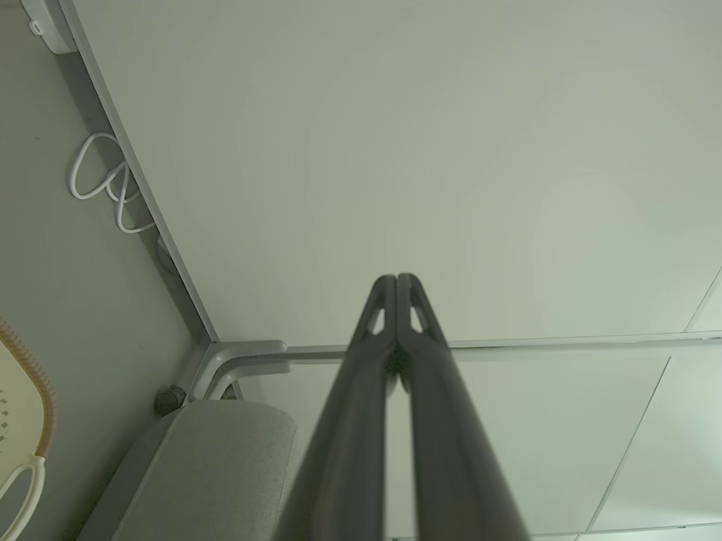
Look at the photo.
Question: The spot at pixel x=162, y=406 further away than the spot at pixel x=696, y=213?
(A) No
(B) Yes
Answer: B

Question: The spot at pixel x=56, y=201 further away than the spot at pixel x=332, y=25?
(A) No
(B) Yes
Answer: B

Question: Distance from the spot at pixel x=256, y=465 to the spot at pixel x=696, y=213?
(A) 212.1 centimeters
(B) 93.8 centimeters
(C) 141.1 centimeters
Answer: B

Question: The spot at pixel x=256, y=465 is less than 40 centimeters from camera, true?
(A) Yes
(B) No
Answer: B

